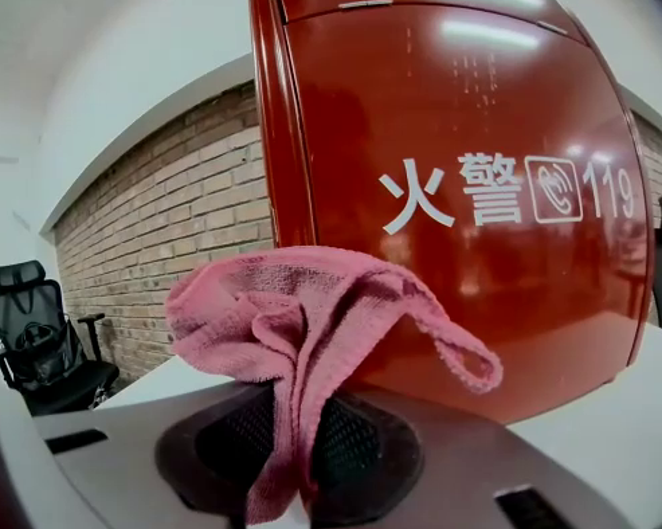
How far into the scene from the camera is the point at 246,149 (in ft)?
1.74

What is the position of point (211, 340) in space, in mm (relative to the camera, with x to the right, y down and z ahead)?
(-56, 37, 83)

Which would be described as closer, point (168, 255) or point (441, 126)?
point (441, 126)

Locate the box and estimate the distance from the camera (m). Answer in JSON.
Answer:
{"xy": [447, 188], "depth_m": 0.093}

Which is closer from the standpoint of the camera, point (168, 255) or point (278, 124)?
point (278, 124)

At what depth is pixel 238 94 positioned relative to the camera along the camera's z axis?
50.8cm

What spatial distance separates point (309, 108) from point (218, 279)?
10.5 centimetres

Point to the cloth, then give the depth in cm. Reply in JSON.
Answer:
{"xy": [300, 310], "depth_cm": 9.7}

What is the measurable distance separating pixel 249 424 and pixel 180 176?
2.598ft

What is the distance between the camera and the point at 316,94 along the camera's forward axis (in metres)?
0.09

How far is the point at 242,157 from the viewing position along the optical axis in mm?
535

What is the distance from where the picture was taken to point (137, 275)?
2.082ft

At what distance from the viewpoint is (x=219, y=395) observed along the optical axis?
70 millimetres

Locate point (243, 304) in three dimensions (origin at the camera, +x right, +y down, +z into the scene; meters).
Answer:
(-0.043, 0.020, 0.093)

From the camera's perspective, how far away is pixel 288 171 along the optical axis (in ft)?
0.33

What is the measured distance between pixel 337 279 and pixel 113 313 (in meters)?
1.31

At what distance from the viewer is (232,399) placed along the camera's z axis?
0.225 ft

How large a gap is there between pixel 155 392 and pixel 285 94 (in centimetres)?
36.0
